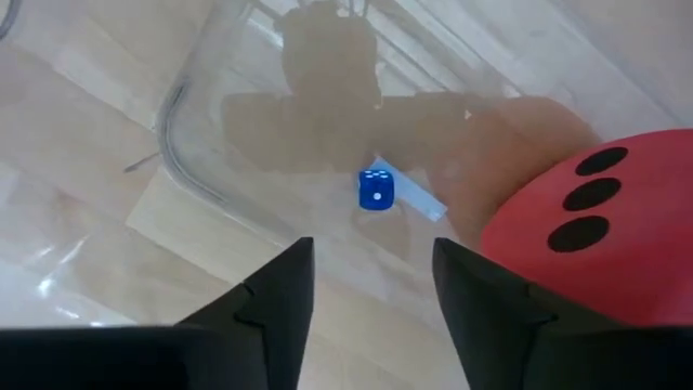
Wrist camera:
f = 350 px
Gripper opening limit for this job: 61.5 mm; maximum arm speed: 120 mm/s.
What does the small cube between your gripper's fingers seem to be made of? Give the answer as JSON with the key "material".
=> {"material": "plastic"}
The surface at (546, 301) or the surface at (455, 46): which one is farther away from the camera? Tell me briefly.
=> It's the surface at (455, 46).
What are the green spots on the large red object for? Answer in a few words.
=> The spots are black, not green; their purpose isn't clear.
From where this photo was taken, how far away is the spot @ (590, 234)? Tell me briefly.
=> I'd estimate 10.0 centimeters.
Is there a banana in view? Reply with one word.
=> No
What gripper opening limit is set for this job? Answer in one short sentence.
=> The gripper opening limit is 61.5 mm.
